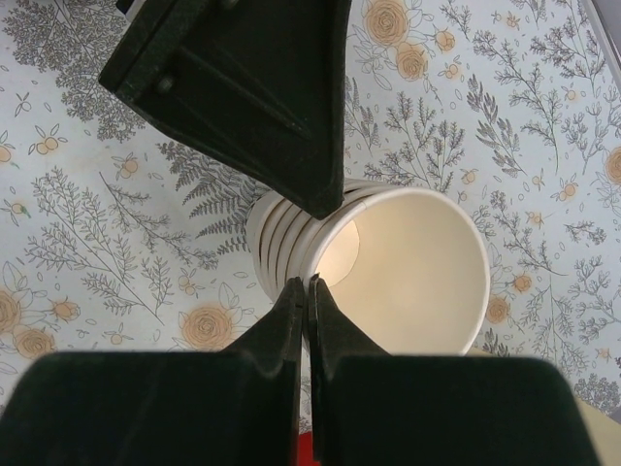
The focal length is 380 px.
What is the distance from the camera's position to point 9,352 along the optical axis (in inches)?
12.42

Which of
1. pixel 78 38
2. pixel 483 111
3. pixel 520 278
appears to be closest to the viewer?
pixel 78 38

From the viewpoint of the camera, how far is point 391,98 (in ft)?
1.123

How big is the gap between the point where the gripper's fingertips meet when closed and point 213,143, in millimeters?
64

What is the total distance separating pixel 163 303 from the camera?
33.3 cm

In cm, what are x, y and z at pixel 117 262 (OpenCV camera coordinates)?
(-16.3, 2.1, 32.1)

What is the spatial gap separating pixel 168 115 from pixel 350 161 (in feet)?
0.818

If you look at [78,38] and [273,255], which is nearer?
[273,255]

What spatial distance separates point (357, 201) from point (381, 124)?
8.74 inches

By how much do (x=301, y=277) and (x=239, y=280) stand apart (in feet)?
0.686

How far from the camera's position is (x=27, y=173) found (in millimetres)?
298

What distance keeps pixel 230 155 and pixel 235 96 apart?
0.019 m

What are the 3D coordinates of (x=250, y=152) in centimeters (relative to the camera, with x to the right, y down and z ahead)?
(-2.0, -2.8, 12.7)

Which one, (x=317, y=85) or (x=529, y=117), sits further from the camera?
(x=529, y=117)

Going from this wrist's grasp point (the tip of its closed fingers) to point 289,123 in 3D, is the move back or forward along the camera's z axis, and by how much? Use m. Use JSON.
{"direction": "back", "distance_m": 0.031}

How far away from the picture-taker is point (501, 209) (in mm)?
378

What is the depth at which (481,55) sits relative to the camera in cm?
35.2

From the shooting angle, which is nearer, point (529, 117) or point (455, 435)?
point (455, 435)

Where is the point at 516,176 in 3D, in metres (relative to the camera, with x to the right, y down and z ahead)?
(0.205, -0.061, 0.376)

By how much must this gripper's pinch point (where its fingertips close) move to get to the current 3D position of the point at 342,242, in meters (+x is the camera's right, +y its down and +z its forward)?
(0.021, -0.016, 0.088)

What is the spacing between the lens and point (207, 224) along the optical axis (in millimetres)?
329

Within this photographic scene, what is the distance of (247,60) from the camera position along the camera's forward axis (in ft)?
0.352

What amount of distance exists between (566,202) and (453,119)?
0.506 ft

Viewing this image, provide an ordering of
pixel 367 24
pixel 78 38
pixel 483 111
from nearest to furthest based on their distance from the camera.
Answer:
pixel 78 38 → pixel 367 24 → pixel 483 111

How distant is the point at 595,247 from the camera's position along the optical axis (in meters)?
0.405

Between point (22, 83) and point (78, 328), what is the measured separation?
200 mm

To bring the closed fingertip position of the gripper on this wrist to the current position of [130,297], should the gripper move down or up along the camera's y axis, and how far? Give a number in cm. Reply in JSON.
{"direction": "down", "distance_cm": 3.3}
